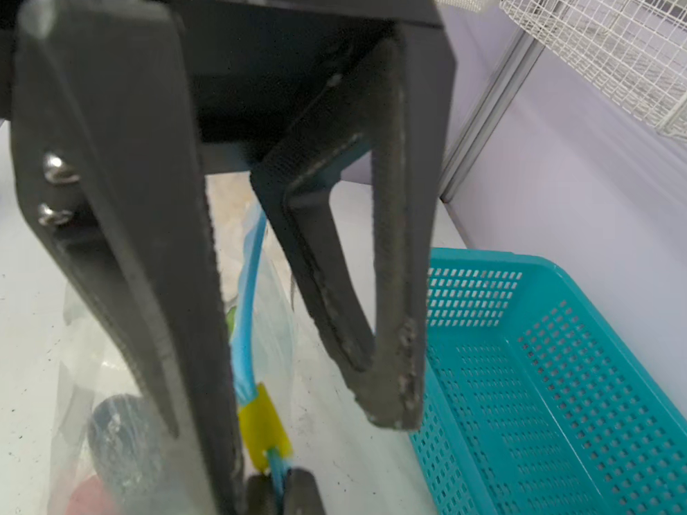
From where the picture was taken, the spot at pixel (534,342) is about 61.8 cm away.
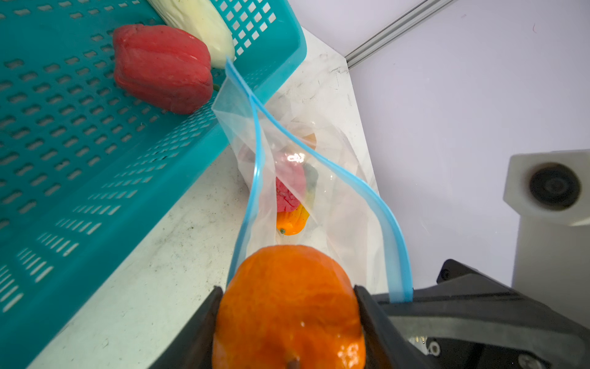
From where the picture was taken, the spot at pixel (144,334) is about 16.8 cm away.
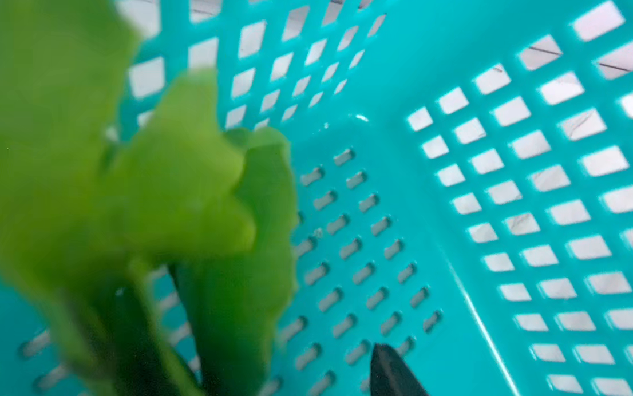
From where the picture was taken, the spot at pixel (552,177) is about 11.9 cm away.
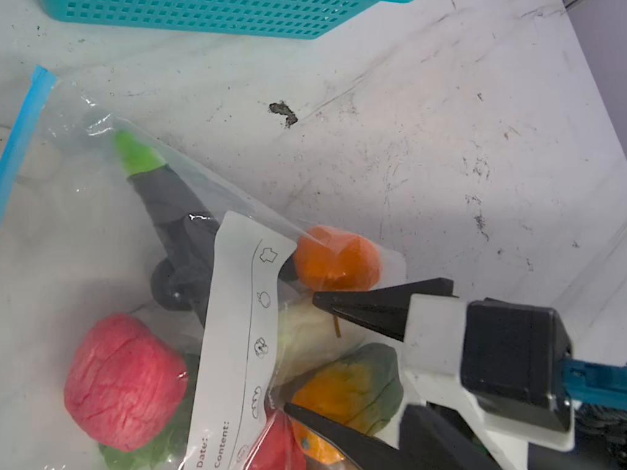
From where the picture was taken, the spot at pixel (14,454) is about 22.2 cm away.
